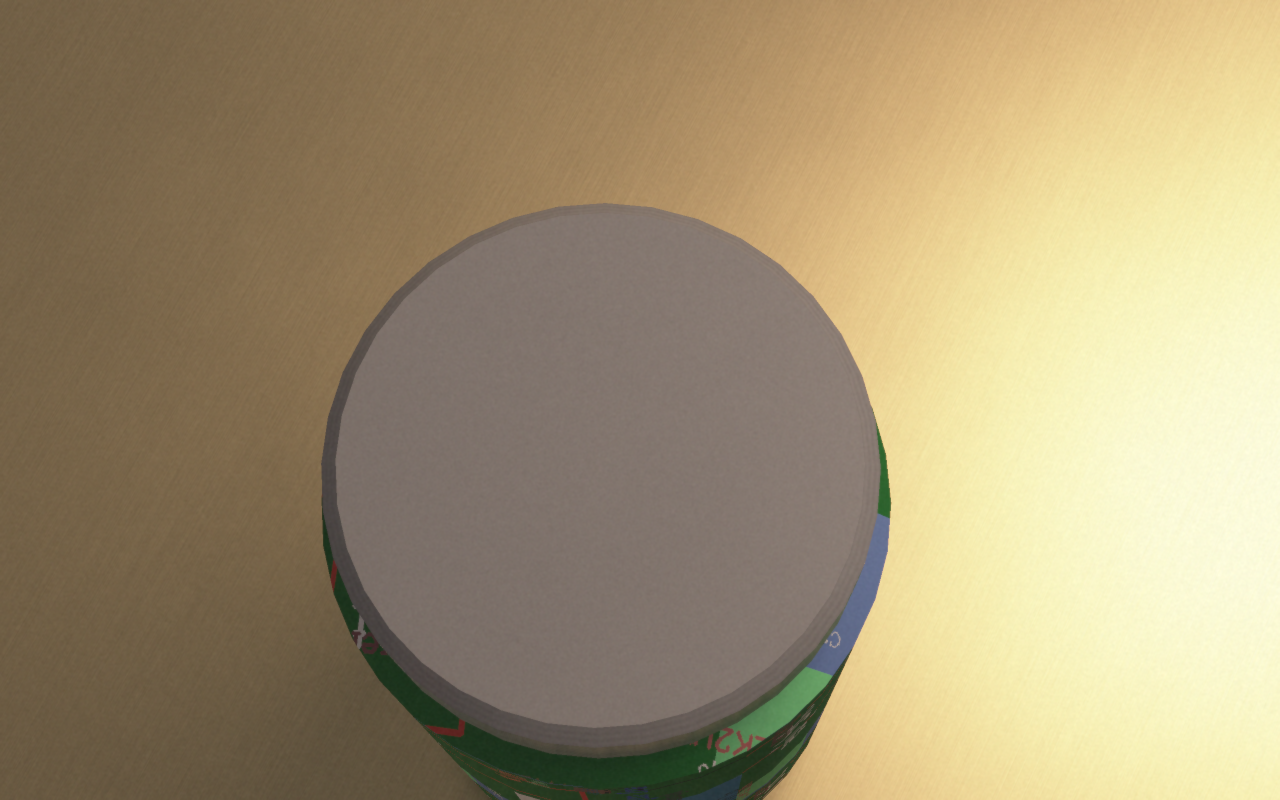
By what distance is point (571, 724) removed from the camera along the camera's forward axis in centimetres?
24.7

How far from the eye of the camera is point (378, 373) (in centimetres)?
25.9

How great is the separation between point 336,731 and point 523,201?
4.07 inches

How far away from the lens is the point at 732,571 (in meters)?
0.252

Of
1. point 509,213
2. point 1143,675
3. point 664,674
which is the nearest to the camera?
point 664,674

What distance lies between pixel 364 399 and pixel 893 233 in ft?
0.558

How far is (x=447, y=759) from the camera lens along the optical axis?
381 millimetres

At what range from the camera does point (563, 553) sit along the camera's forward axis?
25.3 centimetres

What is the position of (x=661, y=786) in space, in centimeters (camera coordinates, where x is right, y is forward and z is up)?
(0.3, 27.0, -4.8)

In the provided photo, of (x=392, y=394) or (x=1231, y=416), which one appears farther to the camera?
(x=1231, y=416)

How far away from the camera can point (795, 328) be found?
259 millimetres

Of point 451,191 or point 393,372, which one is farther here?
point 451,191

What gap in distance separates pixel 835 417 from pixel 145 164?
0.200 m

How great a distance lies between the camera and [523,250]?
263 mm

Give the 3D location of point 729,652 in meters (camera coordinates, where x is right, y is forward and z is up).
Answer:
(0.010, 0.249, -0.029)

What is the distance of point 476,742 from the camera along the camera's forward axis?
0.871 feet

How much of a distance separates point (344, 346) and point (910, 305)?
0.104m

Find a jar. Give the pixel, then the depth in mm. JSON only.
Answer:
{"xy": [606, 507], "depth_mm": 254}
